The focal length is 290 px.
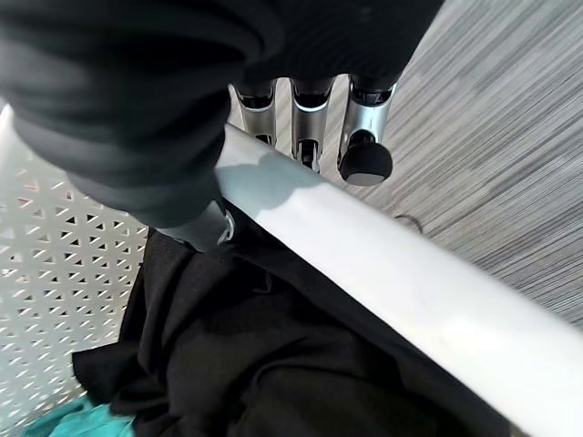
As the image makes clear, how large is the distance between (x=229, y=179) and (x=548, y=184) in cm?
67.6

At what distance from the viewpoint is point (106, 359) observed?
0.195 meters

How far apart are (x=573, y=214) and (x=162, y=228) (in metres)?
0.689

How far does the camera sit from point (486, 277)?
76mm

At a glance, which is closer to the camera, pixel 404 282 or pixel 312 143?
pixel 404 282

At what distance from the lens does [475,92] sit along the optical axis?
0.650 m

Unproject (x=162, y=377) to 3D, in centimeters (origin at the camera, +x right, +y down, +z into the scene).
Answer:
(-6.4, 8.0, 15.9)

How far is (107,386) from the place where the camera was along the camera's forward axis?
200 millimetres

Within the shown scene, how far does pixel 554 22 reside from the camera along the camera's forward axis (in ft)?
1.800

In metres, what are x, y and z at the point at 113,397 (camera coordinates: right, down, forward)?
(-0.113, 0.113, 0.198)

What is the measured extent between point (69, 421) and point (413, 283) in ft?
0.904

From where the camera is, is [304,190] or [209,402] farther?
[209,402]

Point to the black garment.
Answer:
(274, 365)

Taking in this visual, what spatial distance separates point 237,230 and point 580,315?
25.33 inches

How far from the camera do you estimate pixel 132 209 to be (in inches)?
2.58

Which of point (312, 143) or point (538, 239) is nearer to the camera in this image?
point (312, 143)

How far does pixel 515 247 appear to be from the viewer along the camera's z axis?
21.82 inches

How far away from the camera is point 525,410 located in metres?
0.066
